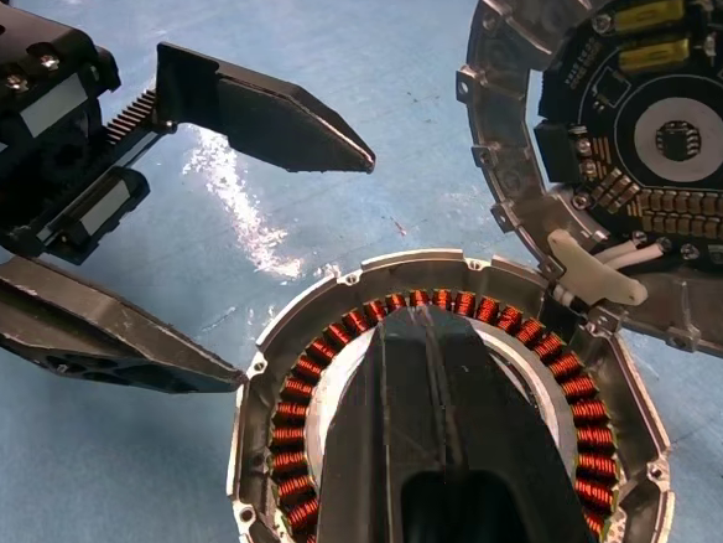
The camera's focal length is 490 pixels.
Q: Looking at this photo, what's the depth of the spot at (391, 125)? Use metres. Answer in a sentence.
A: The depth is 0.234 meters.
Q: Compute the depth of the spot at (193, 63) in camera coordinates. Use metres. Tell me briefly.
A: 0.141 meters, roughly.
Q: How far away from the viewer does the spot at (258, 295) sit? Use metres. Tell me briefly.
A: About 0.180 meters.
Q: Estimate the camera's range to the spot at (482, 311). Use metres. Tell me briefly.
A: Roughly 0.132 meters.
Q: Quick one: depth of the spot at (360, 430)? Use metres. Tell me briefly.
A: Around 0.062 meters.
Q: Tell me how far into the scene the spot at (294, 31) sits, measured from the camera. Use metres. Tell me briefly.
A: Roughly 0.307 meters from the viewpoint.
